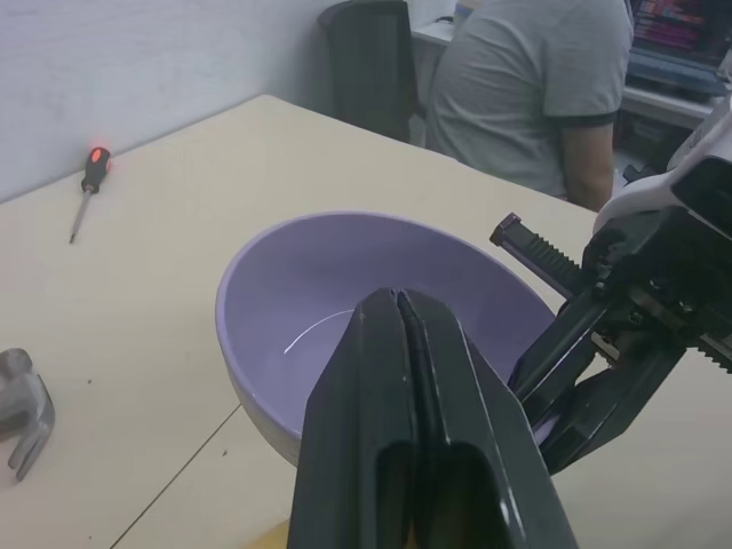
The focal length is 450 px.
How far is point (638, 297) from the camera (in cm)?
14.8
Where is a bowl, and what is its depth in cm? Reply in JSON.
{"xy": [319, 286], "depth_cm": 22.3}
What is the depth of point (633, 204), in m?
0.158
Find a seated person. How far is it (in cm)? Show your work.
Pixel: (526, 81)
Edges: (433, 82), (619, 106)
Apparent span = √((619 − 433)² + (106 − 82)²) = 188 px
Real span ≈ 34.8 cm
Distance = focal length × real span / apparent span = 450 × 34.8 / 188 = 83.3 cm
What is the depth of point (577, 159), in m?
0.833
